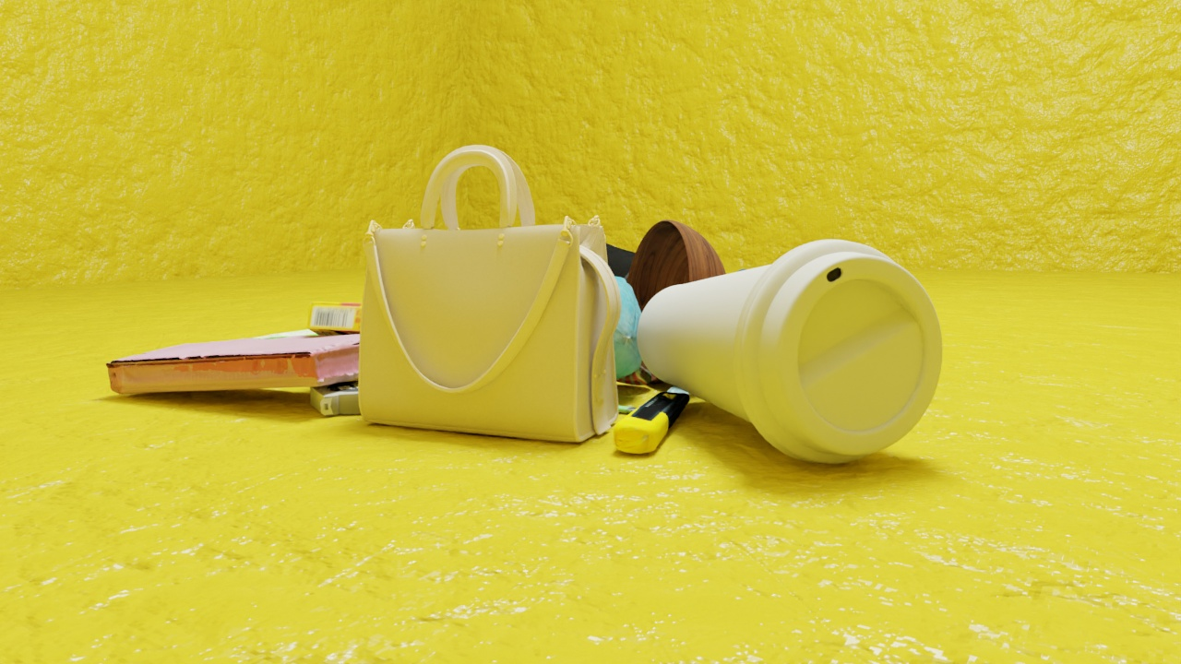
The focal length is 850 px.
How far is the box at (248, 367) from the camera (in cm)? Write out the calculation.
Opposite edges: (108, 369), (359, 359)
Real span parallel to the image plane ≈ 21.2 cm
Apparent span = √((359 - 108)² + (369 - 359)²) = 251 px
Distance = focal length · real span / apparent span = 850 · 21.2 / 251 = 71.8 cm
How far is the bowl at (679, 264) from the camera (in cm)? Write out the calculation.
Opposite edges: (712, 246), (627, 382)
Real span parallel to the image plane ≈ 14.6 cm
Apparent span = √((712 - 627)² + (382 - 246)²) = 160 px
Distance = focal length · real span / apparent span = 850 · 14.6 / 160 = 77.6 cm
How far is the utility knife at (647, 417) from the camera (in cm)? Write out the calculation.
Opposite edges: (614, 446), (690, 397)
Real span parallel to the image plane ≈ 6.5 cm
Apparent span = √((690 - 614)² + (446 - 397)²) = 90 px
Distance = focal length · real span / apparent span = 850 · 6.5 / 90 = 61.4 cm
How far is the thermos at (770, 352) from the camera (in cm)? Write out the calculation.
Opposite edges: (640, 352), (941, 352)
Real span parallel to the image plane ≈ 20.4 cm
Apparent span = 941 - 640 = 301 px
Distance = focal length · real span / apparent span = 850 · 20.4 / 301 = 57.6 cm
